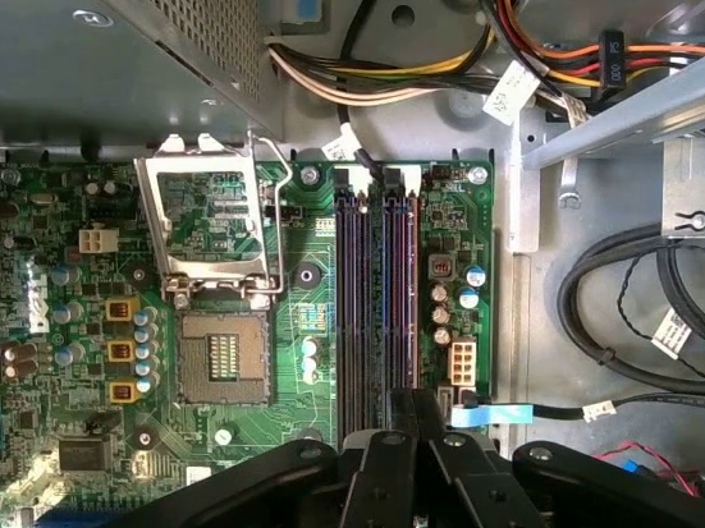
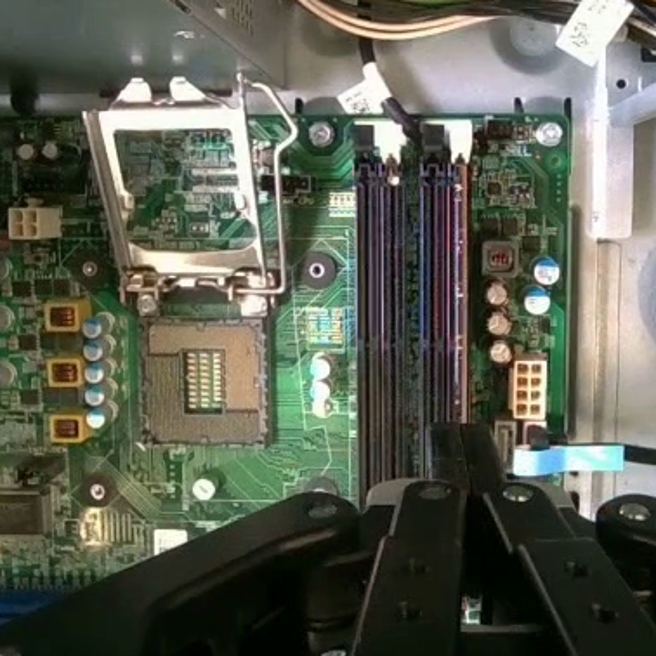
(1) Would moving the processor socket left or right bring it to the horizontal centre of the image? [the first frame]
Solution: Right.
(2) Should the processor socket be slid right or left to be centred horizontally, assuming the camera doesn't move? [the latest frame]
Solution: Right.
